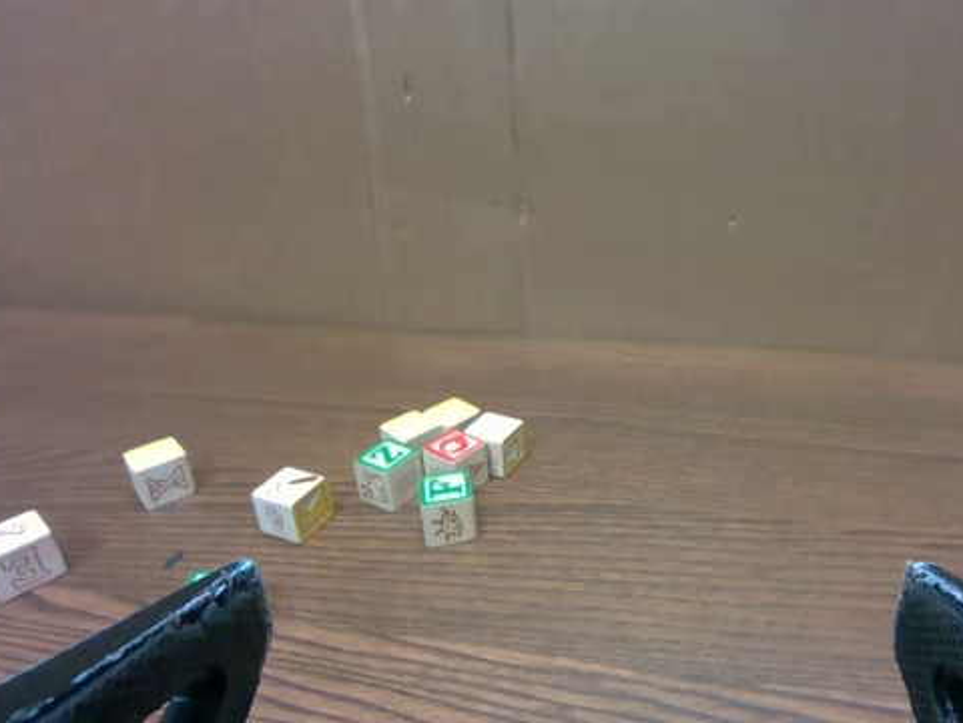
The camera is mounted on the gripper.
Lining my fingers up with the white-faced block at (15, 549) takes a sideways move of 29.9 centimetres to the left.
